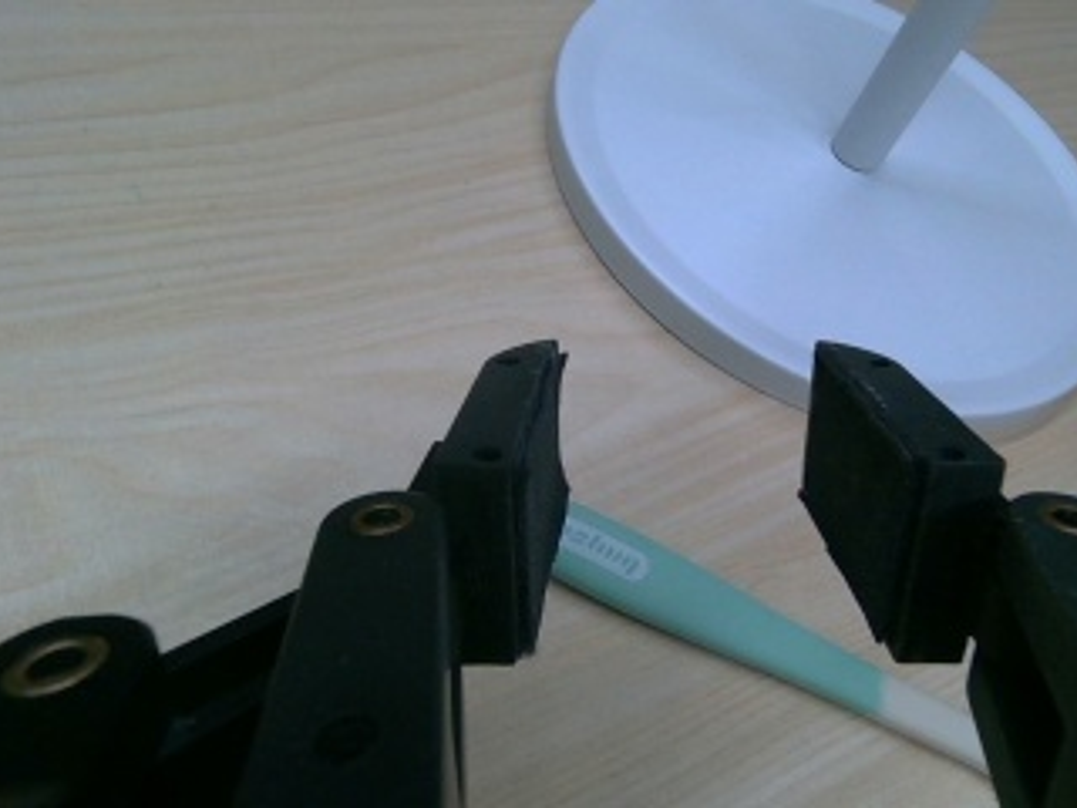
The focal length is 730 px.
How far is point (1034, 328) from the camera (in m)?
0.23
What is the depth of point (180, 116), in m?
0.20
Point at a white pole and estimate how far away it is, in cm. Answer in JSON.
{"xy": [883, 92], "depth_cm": 22.5}
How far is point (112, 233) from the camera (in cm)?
17.3
